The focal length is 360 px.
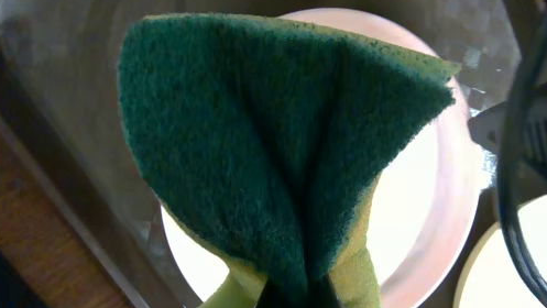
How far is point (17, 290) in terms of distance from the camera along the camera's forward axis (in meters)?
0.186

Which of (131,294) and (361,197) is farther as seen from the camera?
(131,294)

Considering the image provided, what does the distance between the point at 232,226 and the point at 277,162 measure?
0.019 metres

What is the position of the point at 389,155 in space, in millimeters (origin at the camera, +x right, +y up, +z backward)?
(27, 0, -80)

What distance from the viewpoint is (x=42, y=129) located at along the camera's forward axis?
0.186 meters

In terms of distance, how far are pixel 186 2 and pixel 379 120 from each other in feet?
0.502

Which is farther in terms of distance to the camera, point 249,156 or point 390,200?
point 390,200

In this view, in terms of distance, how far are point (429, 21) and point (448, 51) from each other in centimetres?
2.3

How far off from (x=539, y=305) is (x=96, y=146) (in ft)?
1.091

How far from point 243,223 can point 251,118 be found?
0.98 inches

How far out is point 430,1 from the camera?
0.737 ft

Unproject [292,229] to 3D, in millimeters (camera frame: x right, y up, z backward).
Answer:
(5, -18, -85)

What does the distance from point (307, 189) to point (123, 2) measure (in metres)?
0.158

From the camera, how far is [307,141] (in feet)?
0.280

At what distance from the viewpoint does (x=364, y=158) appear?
81 millimetres

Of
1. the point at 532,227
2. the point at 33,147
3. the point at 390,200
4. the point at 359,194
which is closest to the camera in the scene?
the point at 359,194

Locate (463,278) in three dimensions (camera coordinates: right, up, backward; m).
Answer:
(0.135, -0.089, -0.240)

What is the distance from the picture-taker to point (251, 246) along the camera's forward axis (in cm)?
8.5

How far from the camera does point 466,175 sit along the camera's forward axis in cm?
23.5

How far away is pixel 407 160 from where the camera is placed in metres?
0.226

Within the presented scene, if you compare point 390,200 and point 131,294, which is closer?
point 131,294

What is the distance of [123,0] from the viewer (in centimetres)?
19.0

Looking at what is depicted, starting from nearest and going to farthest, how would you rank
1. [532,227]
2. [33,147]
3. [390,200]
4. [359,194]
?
[359,194] → [33,147] → [390,200] → [532,227]
